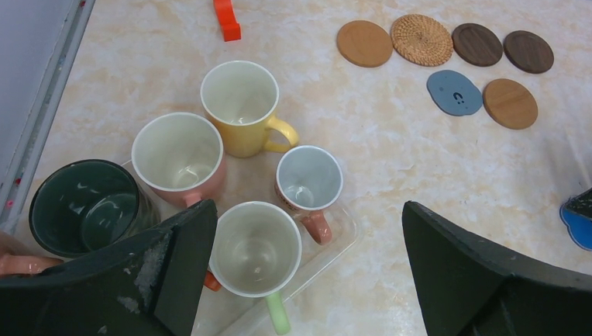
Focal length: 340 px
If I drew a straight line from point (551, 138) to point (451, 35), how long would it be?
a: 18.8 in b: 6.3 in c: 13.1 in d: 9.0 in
d
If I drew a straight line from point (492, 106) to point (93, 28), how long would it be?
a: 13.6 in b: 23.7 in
b
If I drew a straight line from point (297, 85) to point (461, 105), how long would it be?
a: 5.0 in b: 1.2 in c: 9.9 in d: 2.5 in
c
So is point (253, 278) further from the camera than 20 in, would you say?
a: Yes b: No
b
